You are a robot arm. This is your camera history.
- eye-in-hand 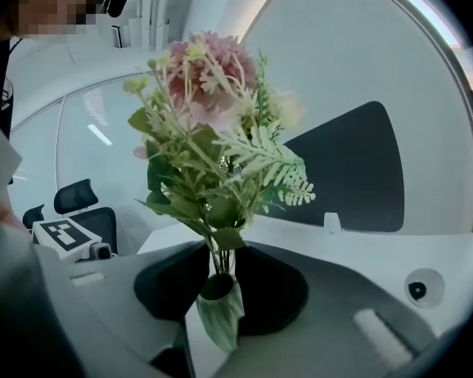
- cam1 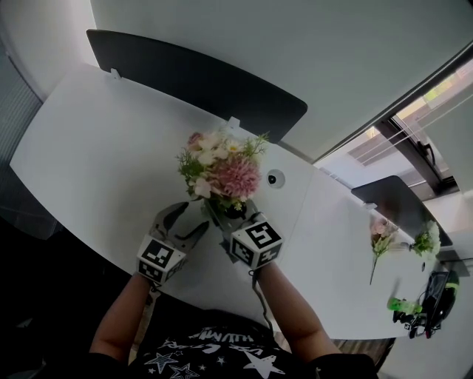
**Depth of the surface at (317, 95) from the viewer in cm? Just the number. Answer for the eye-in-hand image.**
30.5

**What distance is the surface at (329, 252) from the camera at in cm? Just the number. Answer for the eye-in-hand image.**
20.8

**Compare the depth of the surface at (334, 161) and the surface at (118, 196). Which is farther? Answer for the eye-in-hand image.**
surface at (118, 196)

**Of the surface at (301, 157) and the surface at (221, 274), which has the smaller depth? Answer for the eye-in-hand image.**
surface at (221, 274)

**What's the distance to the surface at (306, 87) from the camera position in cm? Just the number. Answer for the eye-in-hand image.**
32.2

